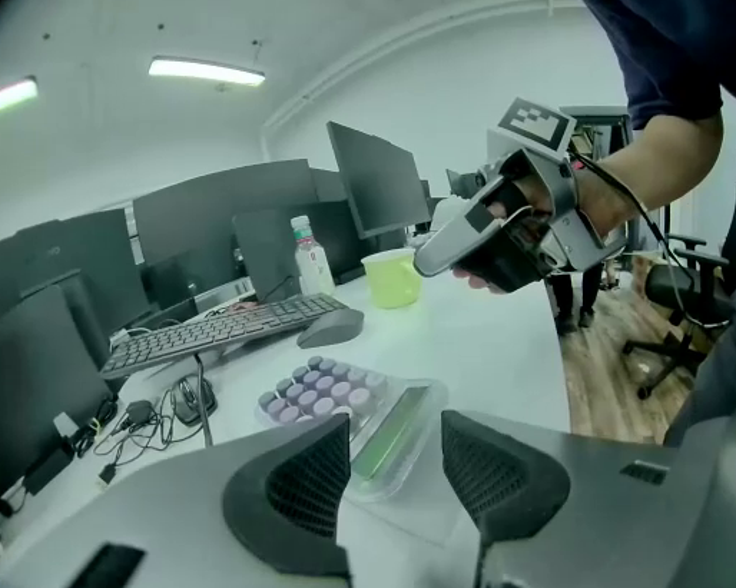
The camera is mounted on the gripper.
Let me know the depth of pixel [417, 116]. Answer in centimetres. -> 198.4 cm.
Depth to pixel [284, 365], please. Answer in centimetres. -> 27.5 cm.
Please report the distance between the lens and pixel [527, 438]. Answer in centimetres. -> 5.3 cm.
